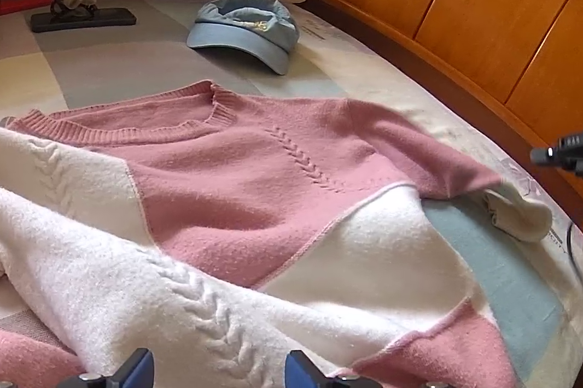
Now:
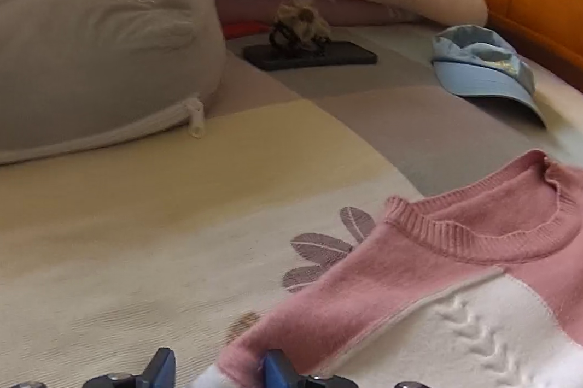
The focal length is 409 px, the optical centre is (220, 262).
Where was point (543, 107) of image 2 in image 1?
[303, 63]
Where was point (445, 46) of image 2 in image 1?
[207, 10]
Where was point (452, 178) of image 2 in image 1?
[106, 100]
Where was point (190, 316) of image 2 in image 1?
out of view
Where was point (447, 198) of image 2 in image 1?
[83, 109]
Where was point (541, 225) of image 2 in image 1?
[162, 128]
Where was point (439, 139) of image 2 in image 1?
[127, 76]
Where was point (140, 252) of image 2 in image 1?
out of view
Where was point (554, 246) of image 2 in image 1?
[161, 141]
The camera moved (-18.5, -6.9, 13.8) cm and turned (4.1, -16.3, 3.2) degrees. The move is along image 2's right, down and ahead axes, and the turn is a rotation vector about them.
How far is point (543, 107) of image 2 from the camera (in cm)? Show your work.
Match in image 1: (303, 63)
Lens distortion: too large to triangulate
Depth by eye ≈ 41.7 cm
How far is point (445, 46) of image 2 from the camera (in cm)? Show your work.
Match in image 1: (207, 10)
Lens distortion: too large to triangulate
Depth by eye ≈ 43.1 cm
